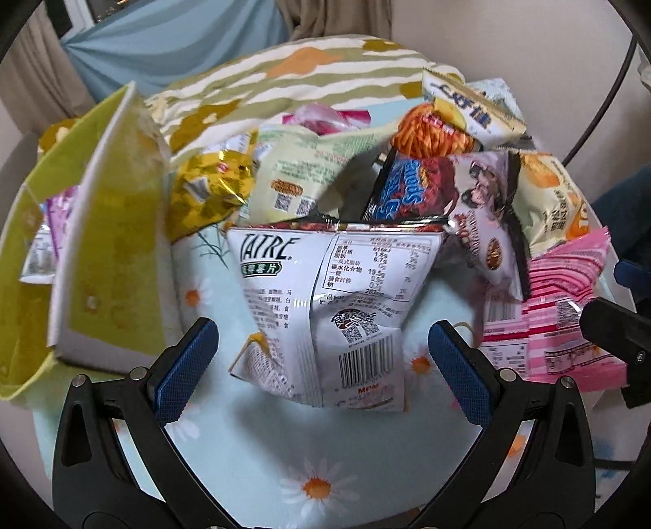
Prompt: What distance separates the white chip bag at x=326, y=308 from the camera?
A: 21.4 centimetres B: 9.8 centimetres
Response: B

Prompt: depth from camera for pixel x=160, y=321
A: 3.4 centimetres B: 6.8 centimetres C: 1.7 centimetres D: 13.9 centimetres
Response: D

Prompt: Estimate the camera's range to pixel x=357, y=273.
A: 4.8 centimetres B: 9.9 centimetres
Response: B

Prompt: Depth-wise, pixel x=283, y=194 or pixel x=329, y=67: which comes first?
A: pixel x=283, y=194 B: pixel x=329, y=67
Response: A

